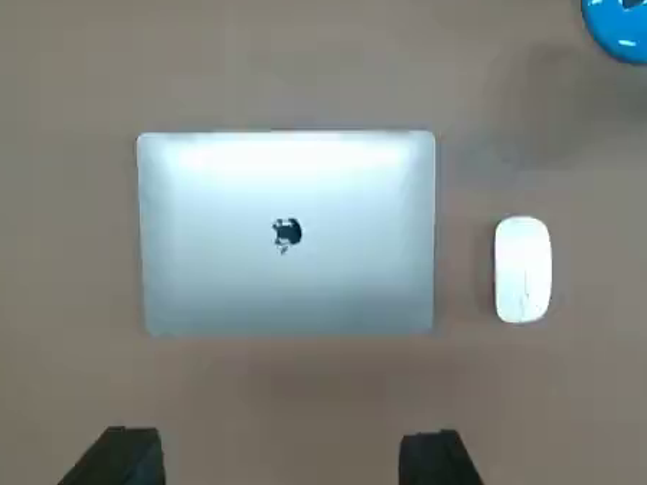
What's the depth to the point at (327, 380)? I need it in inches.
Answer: 23.6 in
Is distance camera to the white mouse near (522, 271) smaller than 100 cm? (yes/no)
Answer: yes
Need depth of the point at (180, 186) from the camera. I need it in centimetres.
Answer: 57.5 cm
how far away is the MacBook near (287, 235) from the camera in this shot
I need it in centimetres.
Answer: 58.0 cm
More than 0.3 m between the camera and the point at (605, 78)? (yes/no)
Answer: yes
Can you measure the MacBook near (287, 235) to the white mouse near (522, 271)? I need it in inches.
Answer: 9.7 in
